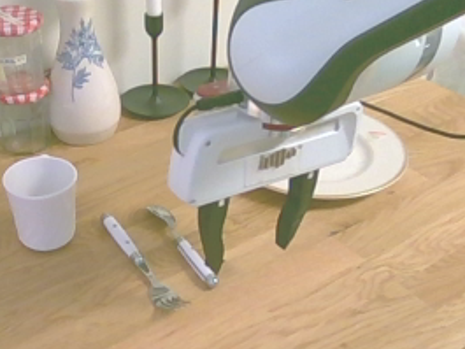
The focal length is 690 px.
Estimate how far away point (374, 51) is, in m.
0.391
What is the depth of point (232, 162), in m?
0.600
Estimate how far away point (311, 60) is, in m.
0.412
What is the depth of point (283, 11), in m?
0.416
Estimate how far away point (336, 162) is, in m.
0.670
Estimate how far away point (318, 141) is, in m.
0.641
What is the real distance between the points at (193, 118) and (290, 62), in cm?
16.0
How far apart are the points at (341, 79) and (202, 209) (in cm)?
25.7
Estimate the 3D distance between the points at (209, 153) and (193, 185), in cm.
3.1
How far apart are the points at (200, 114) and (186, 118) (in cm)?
1.4
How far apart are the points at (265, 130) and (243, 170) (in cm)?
4.2
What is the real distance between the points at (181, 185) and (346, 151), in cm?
18.6
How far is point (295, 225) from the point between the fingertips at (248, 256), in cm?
5.8
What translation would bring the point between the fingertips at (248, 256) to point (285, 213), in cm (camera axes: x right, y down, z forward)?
3.7, -4.5, -0.6
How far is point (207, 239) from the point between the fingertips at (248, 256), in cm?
6.6
